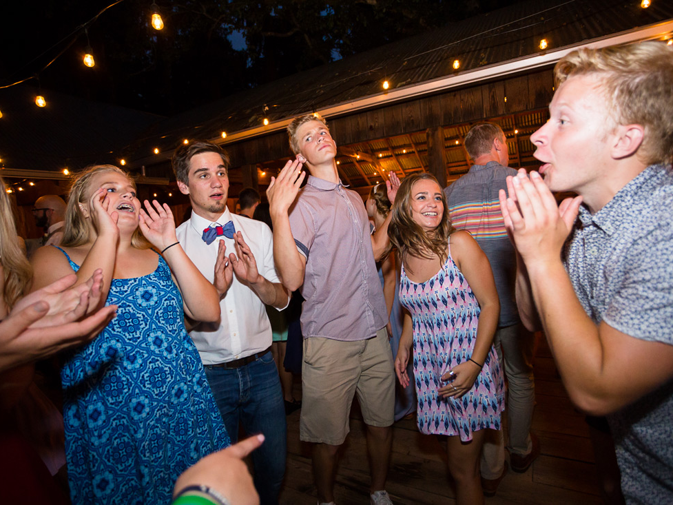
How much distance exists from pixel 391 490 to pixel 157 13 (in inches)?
205

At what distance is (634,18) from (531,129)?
109 inches

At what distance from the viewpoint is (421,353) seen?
2.06 metres

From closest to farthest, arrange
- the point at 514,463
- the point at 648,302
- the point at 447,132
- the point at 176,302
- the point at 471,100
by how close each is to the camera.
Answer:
the point at 648,302, the point at 176,302, the point at 514,463, the point at 471,100, the point at 447,132

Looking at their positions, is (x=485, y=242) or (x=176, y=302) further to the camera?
(x=485, y=242)

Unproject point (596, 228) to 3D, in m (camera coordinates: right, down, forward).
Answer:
(0.79, -0.07, 1.07)

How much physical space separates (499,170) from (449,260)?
1296 mm

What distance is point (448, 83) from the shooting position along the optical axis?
458cm

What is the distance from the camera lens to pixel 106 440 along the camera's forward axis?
1408 millimetres

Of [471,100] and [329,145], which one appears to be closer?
[329,145]

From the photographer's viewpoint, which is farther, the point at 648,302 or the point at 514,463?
the point at 514,463

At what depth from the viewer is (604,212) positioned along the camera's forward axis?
3.24ft

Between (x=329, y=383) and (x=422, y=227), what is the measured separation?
104 centimetres

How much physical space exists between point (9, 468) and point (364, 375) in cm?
157

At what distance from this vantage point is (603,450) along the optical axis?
1.41 metres

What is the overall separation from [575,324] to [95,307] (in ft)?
4.49

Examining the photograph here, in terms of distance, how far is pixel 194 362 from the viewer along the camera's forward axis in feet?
5.40

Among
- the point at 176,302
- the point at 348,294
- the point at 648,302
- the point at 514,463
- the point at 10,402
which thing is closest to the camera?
the point at 648,302

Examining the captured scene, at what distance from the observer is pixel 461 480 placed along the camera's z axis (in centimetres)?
183

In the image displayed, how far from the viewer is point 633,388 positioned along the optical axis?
0.79m

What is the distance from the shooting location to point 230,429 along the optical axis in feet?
6.54

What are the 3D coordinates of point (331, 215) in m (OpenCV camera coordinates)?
(-0.03, -0.22, 2.15)

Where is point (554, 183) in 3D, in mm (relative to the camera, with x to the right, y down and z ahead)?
(648, -205, 1051)
